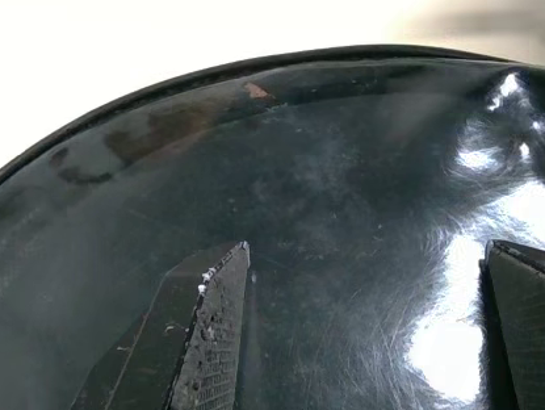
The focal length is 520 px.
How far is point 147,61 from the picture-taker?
0.169 metres

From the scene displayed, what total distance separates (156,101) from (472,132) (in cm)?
8.3

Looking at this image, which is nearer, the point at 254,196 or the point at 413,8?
the point at 254,196

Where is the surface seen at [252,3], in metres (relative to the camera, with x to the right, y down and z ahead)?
(-0.007, -0.071, 0.185)

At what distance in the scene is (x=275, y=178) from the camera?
0.127m

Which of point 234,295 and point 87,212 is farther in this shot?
point 87,212

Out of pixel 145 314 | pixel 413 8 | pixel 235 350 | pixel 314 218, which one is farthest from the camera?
pixel 413 8

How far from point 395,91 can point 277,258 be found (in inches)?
2.12

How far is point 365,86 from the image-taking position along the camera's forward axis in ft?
0.440

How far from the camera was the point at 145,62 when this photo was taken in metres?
0.168

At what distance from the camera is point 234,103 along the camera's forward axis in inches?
5.54

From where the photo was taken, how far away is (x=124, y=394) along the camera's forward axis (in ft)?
0.201

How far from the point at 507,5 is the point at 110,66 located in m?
0.130

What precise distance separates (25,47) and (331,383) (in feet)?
0.520

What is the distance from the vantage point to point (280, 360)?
9.9 cm

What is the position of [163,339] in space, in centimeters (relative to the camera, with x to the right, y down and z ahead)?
(-1.4, 1.8, 6.8)

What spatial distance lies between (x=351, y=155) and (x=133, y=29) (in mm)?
101

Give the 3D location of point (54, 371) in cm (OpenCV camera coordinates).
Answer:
(-4.4, 3.4, 10.7)

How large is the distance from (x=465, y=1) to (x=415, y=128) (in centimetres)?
7.3

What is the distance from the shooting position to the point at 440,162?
0.390ft

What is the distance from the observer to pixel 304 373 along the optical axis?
0.316ft

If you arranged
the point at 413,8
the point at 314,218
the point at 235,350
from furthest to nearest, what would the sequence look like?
the point at 413,8, the point at 314,218, the point at 235,350

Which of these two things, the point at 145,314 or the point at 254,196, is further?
the point at 254,196
